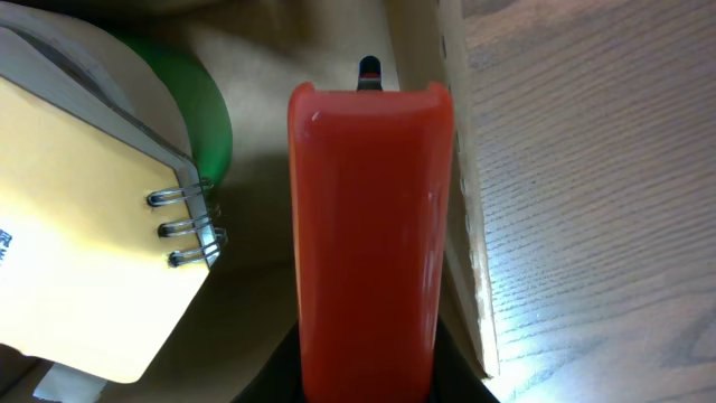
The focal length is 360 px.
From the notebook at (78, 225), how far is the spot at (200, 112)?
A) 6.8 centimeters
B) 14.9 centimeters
A
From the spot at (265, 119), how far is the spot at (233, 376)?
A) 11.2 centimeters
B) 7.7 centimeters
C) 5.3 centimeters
A
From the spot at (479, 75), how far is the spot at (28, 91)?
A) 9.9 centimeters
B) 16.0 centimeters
B
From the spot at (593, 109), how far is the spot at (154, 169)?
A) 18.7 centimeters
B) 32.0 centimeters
A
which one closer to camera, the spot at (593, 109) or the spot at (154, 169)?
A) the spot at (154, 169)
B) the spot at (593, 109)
A
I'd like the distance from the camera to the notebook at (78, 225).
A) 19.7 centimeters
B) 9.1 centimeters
B
